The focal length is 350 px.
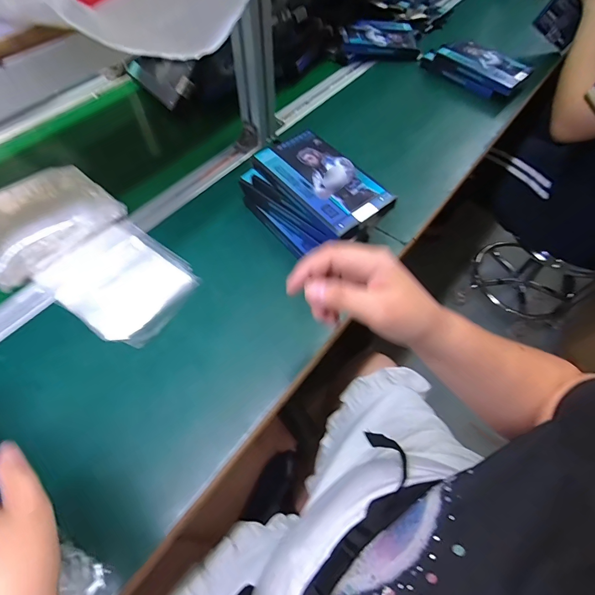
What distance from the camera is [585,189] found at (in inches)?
29.73

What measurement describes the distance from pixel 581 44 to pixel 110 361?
1044 millimetres

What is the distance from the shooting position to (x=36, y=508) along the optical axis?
0.732 feet

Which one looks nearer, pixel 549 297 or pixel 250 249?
pixel 250 249

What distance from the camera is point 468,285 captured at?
123.9 cm

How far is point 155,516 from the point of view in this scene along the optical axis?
337 mm

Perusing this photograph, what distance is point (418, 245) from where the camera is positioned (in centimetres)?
127.8

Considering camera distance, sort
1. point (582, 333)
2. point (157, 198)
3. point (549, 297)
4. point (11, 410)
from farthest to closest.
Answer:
1. point (549, 297)
2. point (582, 333)
3. point (157, 198)
4. point (11, 410)

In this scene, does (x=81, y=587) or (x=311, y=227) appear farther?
(x=311, y=227)

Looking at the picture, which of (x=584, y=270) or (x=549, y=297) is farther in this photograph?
(x=549, y=297)

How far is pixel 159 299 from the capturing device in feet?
1.445

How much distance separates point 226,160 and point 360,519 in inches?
20.67

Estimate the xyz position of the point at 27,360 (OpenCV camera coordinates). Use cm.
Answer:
(-29.9, 7.0, 39.1)

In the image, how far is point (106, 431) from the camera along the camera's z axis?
360mm

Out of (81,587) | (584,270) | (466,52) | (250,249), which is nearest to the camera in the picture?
(81,587)

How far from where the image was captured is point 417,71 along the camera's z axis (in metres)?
0.740

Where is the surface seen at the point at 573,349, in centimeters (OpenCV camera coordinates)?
(83.3, 15.7, 106.3)

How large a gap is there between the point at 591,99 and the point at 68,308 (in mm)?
909

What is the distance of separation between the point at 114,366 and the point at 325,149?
0.366 m

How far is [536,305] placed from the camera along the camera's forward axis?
117.7 cm

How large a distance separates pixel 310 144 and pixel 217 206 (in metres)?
0.164

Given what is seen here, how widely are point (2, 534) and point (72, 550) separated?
0.134m

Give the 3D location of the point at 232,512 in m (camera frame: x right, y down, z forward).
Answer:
(-0.099, 0.329, 0.540)
